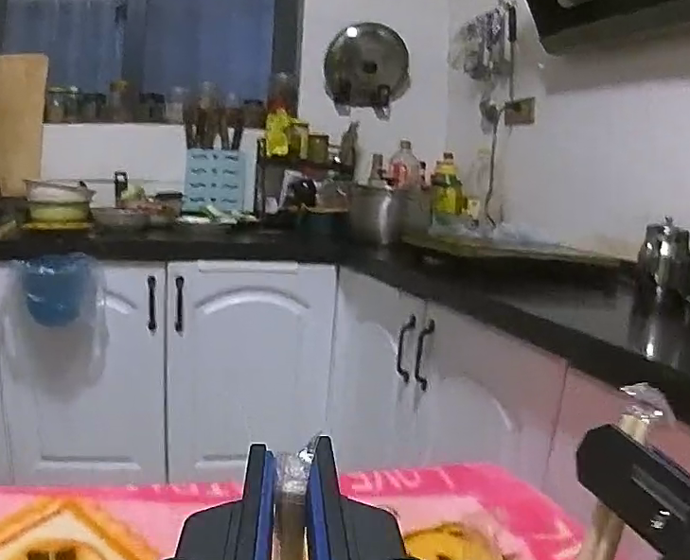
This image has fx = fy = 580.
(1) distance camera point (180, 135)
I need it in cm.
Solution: 178 centimetres
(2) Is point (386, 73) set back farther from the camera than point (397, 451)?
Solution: yes
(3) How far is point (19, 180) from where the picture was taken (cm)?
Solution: 157 centimetres
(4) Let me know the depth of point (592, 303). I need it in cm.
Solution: 80 centimetres
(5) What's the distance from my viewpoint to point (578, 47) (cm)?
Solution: 138 centimetres
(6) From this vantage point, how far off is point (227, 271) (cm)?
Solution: 134 centimetres
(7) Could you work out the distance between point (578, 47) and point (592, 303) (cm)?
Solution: 91 centimetres
